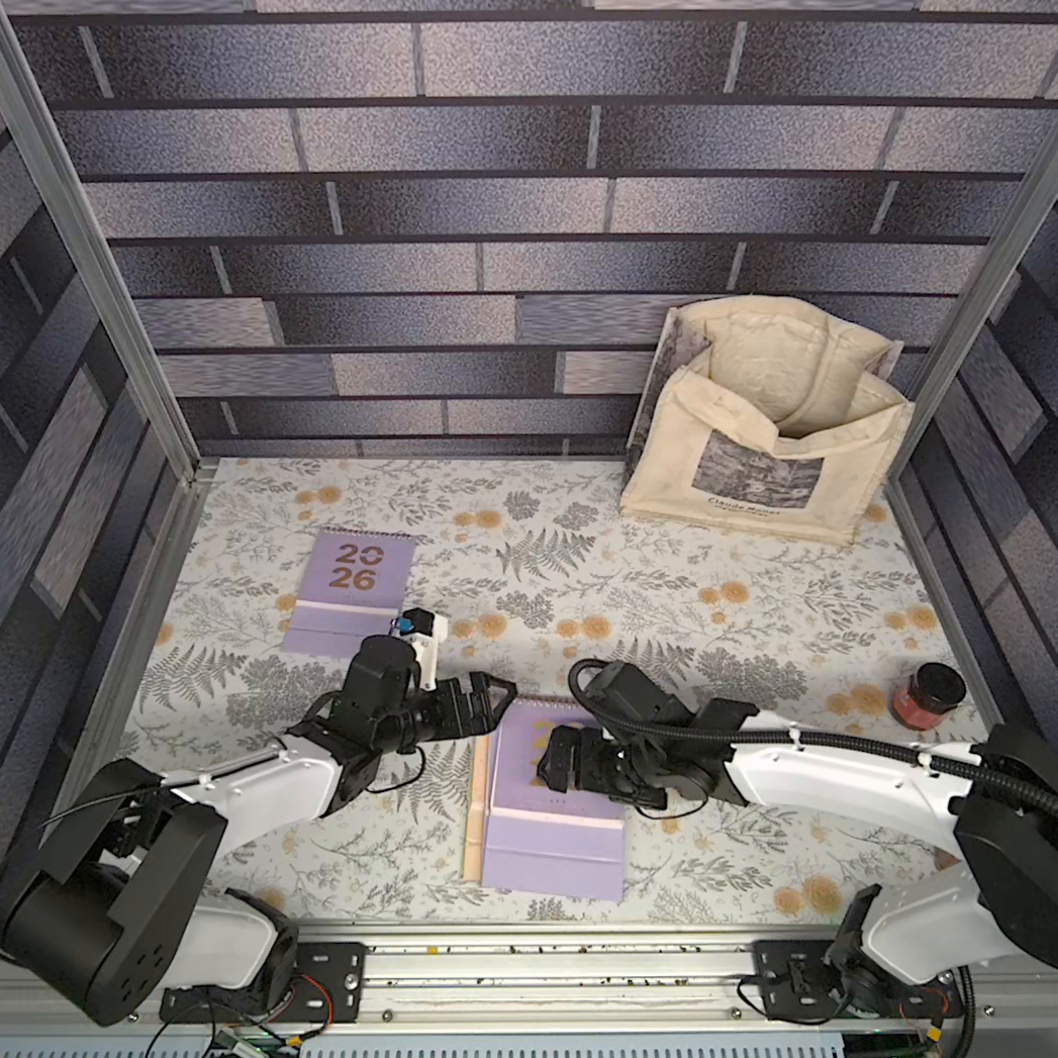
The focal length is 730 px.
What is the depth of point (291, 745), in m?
0.63
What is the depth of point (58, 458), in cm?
91.8
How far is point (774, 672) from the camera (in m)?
0.99
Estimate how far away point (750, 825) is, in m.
0.86
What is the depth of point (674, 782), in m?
0.64
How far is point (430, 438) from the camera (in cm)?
123.9
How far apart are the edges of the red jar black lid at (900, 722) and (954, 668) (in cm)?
9.4
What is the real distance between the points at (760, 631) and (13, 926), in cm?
88.9
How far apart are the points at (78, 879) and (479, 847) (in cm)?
46.0
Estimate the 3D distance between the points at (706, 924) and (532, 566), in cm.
51.3
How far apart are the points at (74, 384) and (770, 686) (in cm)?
99.9
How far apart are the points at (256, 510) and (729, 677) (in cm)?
75.9
